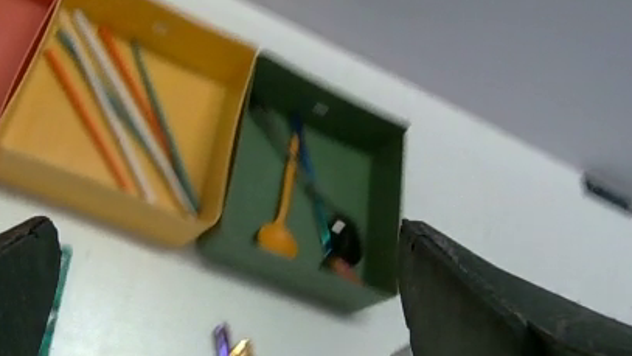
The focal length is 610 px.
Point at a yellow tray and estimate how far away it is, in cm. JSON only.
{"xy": [208, 80], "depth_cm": 62.6}
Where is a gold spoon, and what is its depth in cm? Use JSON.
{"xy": [239, 355], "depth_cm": 50.7}
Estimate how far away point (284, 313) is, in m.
0.549
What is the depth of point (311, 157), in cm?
64.5
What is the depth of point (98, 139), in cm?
53.1
